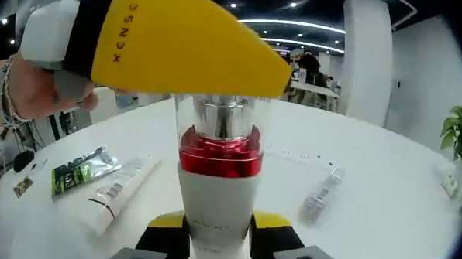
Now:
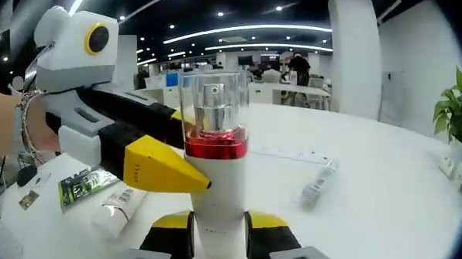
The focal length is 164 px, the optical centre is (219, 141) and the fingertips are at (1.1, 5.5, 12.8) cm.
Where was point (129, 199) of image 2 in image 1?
[117, 194]
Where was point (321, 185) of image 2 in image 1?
[324, 196]
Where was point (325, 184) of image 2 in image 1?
[329, 194]
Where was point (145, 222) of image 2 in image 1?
[133, 220]
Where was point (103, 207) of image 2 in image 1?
[90, 202]
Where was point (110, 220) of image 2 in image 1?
[96, 218]
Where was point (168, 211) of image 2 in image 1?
[163, 211]
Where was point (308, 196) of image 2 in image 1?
[310, 207]
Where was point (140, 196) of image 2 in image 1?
[130, 192]
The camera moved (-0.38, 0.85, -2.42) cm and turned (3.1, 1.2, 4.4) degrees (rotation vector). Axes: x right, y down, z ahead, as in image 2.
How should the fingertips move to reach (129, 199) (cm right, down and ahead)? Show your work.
Match in image 1: (117, 194)
Lens distortion: too large to triangulate
Estimated depth ≈ 18.4 cm
Right of the camera ≈ -11.8 cm
Down from the camera ≈ 7.6 cm
From the fingertips = (right, down, depth) - fingertips = (-11.8, 7.6, 18.4) - (1.1, 5.5, 12.8) = (-12.9, 2.1, 5.6) cm
Would closing now pinch that exact spot? no
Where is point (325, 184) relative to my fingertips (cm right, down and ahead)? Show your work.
Match in image 1: (329, 194)
Lens distortion: too large to triangulate
Estimated depth ≈ 19.5 cm
Right of the camera ≈ 15.3 cm
Down from the camera ≈ 6.1 cm
From the fingertips = (right, down, depth) - fingertips = (15.3, 6.1, 19.5) - (1.1, 5.5, 12.8) = (14.2, 0.6, 6.7) cm
Would closing now pinch that exact spot? no
